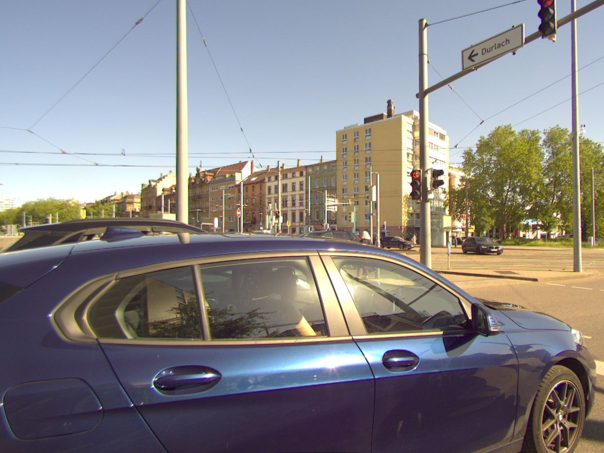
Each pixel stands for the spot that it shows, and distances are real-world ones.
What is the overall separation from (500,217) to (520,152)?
13.6 meters

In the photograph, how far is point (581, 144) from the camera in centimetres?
6205

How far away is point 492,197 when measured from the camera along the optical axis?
215 feet

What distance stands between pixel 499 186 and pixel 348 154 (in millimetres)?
28757

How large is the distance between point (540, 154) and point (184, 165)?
237 feet

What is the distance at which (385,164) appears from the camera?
6914cm

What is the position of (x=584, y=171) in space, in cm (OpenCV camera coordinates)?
(4593, -858, 5789)

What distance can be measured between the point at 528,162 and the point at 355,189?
3078 cm

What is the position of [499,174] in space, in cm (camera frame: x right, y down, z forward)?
(3309, -835, 6053)

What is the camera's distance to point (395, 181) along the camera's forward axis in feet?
222

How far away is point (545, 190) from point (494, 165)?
16.9m

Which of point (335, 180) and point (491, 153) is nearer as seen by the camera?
point (491, 153)

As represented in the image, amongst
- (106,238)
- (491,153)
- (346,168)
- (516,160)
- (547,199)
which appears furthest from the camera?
(346,168)

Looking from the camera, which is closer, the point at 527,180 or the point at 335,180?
the point at 527,180

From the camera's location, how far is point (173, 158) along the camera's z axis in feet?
28.5

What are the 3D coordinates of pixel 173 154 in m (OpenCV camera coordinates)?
(-2.89, -1.56, 8.64)

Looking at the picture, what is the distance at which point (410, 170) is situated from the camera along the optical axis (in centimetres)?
1018

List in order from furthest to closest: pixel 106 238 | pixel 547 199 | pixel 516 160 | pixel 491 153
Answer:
pixel 491 153 → pixel 547 199 → pixel 516 160 → pixel 106 238

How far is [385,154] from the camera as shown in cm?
6910

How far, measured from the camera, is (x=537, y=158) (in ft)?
181

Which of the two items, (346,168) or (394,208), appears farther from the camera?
(346,168)

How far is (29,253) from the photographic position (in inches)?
58.5

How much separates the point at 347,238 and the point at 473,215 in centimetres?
6412
